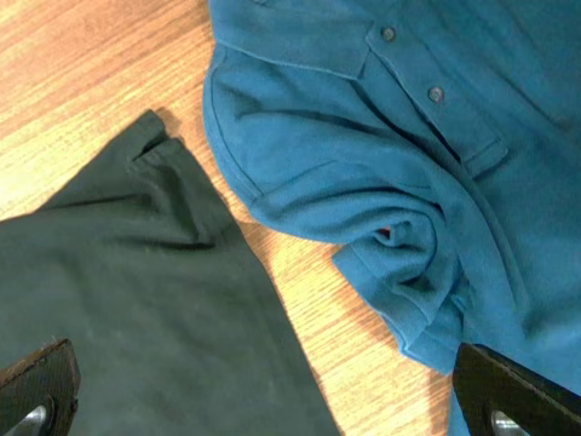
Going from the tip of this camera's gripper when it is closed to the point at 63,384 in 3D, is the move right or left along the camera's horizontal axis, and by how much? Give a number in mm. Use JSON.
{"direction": "left", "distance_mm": 47}

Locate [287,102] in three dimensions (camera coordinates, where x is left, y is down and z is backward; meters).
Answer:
(0.003, -0.090, -0.305)

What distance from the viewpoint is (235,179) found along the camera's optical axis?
0.988 feet

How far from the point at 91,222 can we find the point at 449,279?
27.2cm

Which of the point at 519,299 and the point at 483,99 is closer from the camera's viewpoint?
the point at 519,299

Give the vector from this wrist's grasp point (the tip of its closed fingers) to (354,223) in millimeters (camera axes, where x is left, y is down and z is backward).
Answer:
(-50, -31, -192)

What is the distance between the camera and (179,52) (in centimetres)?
32.0

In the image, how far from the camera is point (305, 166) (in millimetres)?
293

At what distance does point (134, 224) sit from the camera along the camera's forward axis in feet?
1.00

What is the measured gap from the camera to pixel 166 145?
12.26 inches

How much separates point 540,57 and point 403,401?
28.0 cm

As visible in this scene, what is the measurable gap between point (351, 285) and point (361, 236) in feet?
0.12

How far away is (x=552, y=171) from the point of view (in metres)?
0.30

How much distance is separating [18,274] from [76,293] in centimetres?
5.2

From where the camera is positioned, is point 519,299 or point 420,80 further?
point 420,80

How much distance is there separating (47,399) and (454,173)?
27.8 centimetres

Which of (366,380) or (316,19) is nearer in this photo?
(366,380)

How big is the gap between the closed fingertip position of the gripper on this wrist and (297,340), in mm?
208

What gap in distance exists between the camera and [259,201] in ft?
0.98

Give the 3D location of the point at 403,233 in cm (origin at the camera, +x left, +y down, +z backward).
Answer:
(-8.2, 1.1, -28.7)

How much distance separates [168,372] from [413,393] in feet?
0.60

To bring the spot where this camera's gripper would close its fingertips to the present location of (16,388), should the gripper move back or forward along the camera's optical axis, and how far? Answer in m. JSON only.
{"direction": "back", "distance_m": 0.025}

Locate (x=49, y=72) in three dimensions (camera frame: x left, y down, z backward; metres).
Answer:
(0.204, -0.124, -0.321)

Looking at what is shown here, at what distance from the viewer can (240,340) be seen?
295 mm

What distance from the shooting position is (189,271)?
30.1 centimetres
